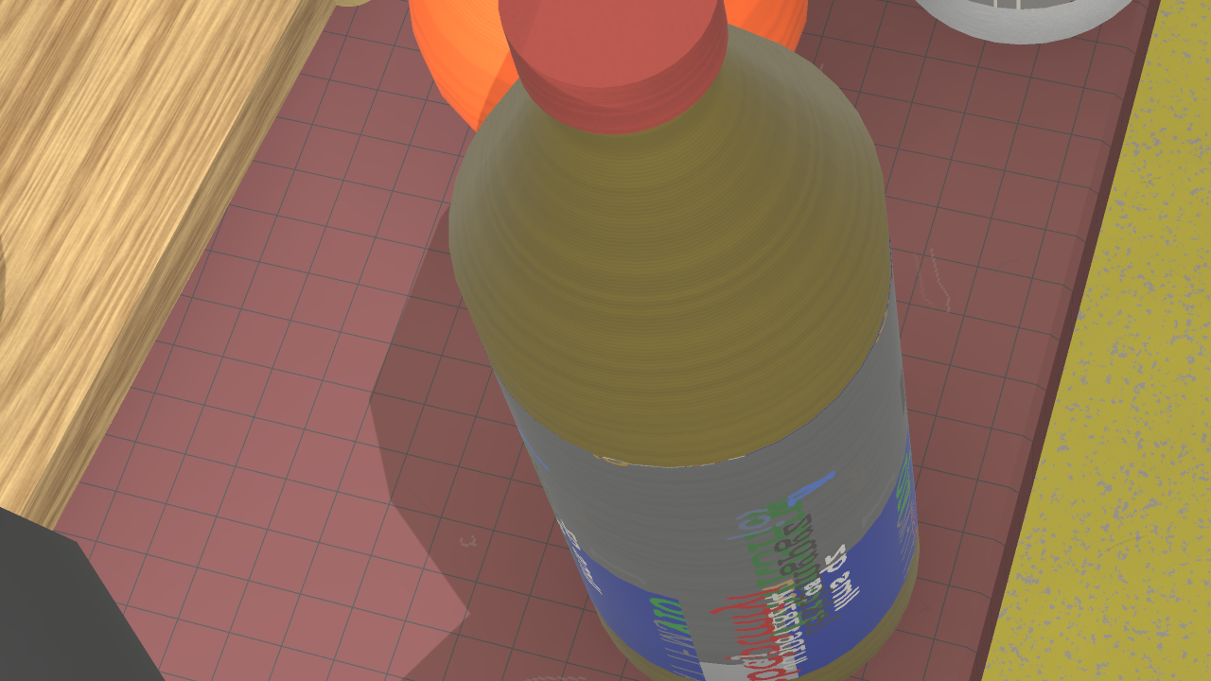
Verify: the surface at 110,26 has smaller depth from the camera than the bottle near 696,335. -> No
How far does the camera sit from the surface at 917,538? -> Looking through the camera, the surface at 917,538 is about 55.9 centimeters away.
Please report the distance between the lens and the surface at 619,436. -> From the look of it, the surface at 619,436 is 43.4 centimeters from the camera.
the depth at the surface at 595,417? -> From where the picture was taken, the surface at 595,417 is about 43.0 centimeters away.
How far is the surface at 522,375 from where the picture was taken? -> The surface at 522,375 sits 43.1 centimeters from the camera.
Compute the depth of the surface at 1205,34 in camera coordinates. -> Seen from the camera, the surface at 1205,34 lies at a depth of 140.1 centimeters.
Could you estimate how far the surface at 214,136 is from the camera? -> From the look of it, the surface at 214,136 is 61.1 centimeters from the camera.
